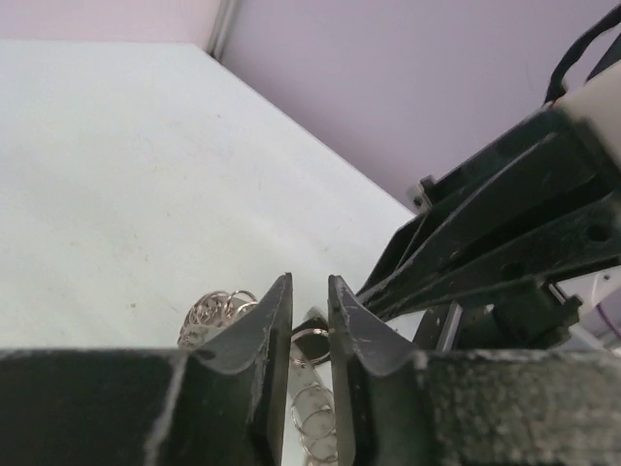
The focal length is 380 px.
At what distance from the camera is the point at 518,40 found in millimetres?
609

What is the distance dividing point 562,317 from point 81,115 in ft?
2.055

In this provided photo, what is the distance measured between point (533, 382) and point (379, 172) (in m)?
0.788

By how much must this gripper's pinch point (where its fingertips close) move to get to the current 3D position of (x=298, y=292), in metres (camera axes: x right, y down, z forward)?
(-0.016, 0.049, 0.298)

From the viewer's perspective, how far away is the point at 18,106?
44.1 cm

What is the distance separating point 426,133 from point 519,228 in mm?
620

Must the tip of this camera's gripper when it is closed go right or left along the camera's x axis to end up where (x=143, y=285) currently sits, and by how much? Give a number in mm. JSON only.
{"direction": "left", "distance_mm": 160}

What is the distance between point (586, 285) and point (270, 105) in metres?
0.621

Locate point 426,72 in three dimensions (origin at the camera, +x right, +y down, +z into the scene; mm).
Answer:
(207, -300, 691)

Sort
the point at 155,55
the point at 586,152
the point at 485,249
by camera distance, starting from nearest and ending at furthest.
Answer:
the point at 586,152
the point at 485,249
the point at 155,55

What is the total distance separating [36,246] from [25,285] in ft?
0.147

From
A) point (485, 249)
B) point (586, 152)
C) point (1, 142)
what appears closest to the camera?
point (586, 152)

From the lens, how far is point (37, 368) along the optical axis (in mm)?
34

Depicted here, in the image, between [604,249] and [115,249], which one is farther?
[115,249]

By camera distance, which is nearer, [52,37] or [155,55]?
[52,37]

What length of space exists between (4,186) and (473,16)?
700 millimetres

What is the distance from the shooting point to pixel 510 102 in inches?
25.45

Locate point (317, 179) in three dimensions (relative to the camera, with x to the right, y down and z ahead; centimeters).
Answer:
(0.7, -9.8, 65.4)

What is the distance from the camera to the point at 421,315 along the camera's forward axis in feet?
1.752

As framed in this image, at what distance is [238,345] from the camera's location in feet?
0.264

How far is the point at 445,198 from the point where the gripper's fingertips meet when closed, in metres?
0.095

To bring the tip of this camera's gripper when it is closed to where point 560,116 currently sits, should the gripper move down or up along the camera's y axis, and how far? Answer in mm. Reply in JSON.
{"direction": "up", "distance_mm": 66}

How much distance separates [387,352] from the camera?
0.076 meters

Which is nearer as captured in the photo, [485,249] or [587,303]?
[485,249]

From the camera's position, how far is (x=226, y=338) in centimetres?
8.6

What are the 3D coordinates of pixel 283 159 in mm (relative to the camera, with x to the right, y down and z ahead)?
(-51, -130, 646)

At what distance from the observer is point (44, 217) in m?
0.358
